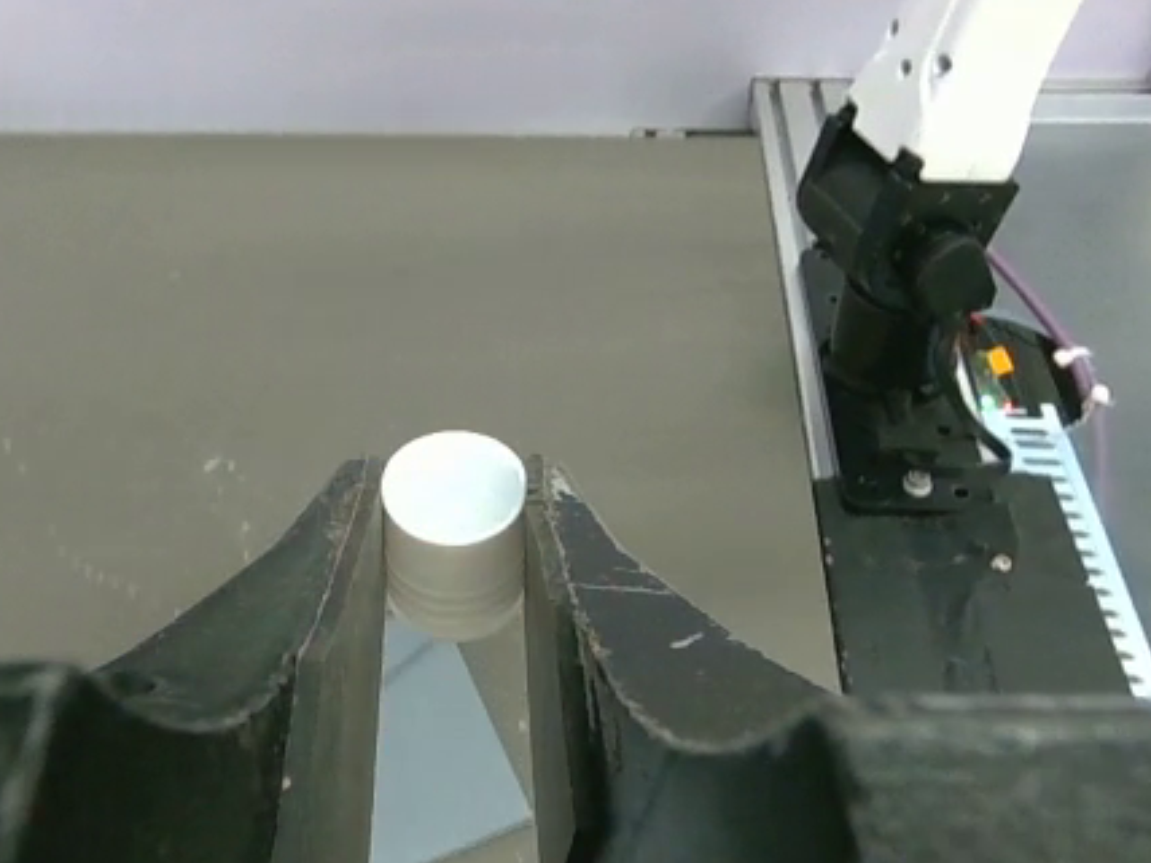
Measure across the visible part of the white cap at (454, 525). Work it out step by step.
Physical size ≈ 2.7 cm
Endpoints: (454, 431), (454, 638)
Size in the image = 638 − 431 = 207 px
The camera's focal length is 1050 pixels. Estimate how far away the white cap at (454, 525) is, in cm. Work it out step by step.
Distance from the camera = focal length × physical size ÷ size in the image = 1050 × 2.7 ÷ 207 = 13.7 cm
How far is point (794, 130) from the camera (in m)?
0.76
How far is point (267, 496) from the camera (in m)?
0.54
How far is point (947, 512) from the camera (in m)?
0.50
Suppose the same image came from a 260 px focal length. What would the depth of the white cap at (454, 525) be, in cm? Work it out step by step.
Distance from the camera = focal length × physical size ÷ size in the image = 260 × 2.7 ÷ 207 = 3.4 cm
